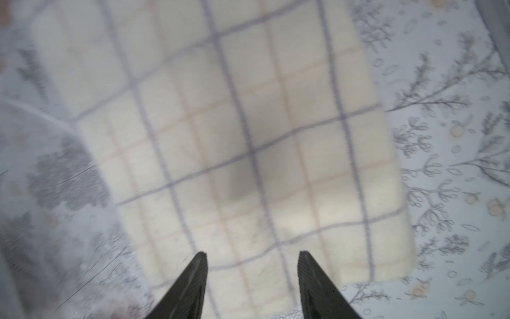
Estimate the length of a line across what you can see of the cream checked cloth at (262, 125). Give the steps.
Physical size ≈ 20.6 cm
Edges: (103, 174), (374, 92)
Size in pixels = √((374 − 103)² + (174 − 92)²) = 283 px
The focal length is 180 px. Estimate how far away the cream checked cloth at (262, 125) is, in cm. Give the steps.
Distance = focal length × physical size ÷ size in pixels = 180 × 20.6 ÷ 283 = 13.1 cm
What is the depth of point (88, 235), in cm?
21.0
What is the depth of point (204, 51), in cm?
12.2
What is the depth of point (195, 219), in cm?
13.4
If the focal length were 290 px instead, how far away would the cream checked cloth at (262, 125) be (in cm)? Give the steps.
Distance = focal length × physical size ÷ size in pixels = 290 × 20.6 ÷ 283 = 21.1 cm
